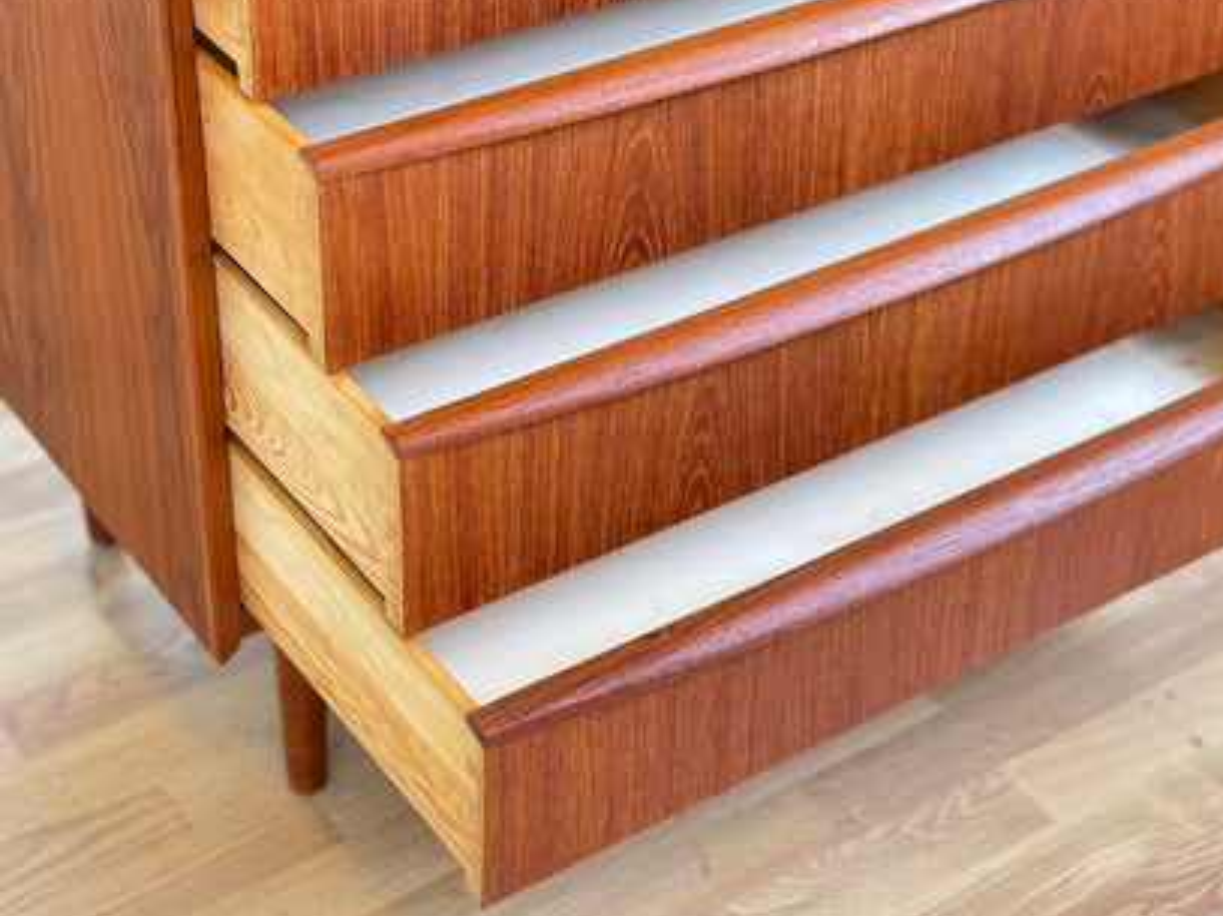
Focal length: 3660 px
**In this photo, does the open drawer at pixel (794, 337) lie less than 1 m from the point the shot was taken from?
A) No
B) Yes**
A) No

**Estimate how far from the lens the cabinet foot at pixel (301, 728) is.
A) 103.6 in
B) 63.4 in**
A) 103.6 in

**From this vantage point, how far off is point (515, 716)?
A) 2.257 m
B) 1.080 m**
A) 2.257 m

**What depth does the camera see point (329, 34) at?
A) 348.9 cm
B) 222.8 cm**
B) 222.8 cm

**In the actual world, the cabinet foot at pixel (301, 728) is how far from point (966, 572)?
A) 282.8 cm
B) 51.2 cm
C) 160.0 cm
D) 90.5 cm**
B) 51.2 cm

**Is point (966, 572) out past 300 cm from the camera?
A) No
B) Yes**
A) No

